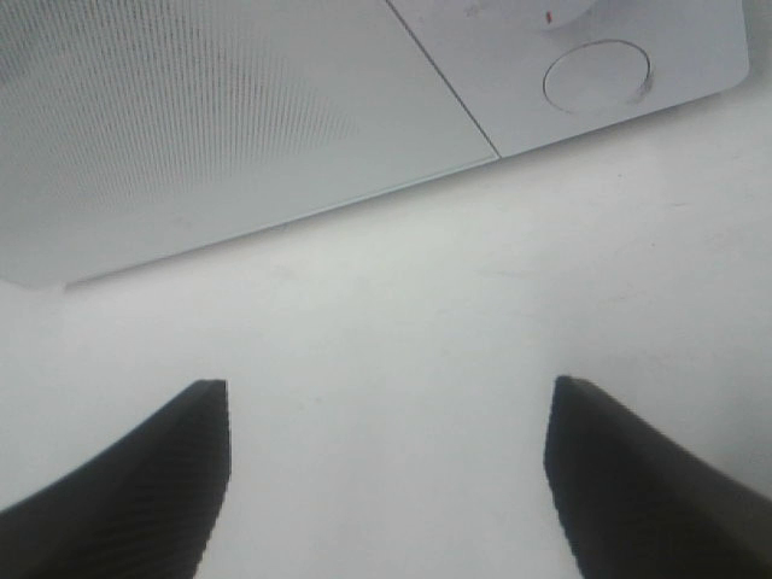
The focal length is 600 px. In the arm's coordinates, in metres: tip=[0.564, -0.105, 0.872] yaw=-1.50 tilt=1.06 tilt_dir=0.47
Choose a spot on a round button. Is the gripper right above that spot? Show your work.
Round button: at (594, 75)
Going straight down, the gripper lands at: (571, 514)
Gap right in the picture: about 0.050 m
Gap up in the picture: about 0.120 m
Picture right, in the arm's axes = (cos(yaw), sin(yaw)) = (cos(-1.50), sin(-1.50)) = (0.071, -0.997)
Picture up, in the arm's axes = (-sin(yaw), cos(yaw)) = (0.997, 0.071)
Move = gap right * picture right + gap up * picture up = 0.050 * (0.071, -0.997) + 0.120 * (0.997, 0.071) = (0.123, -0.041) m
Target = tip + move = (0.564, -0.105) + (0.123, -0.041) = (0.687, -0.146) m
Length of the move = sqrt(0.123^2 + (-0.041)^2) = 0.130 m
Lined up (within 0.02 m)? 0.130 >= 0.02, so no
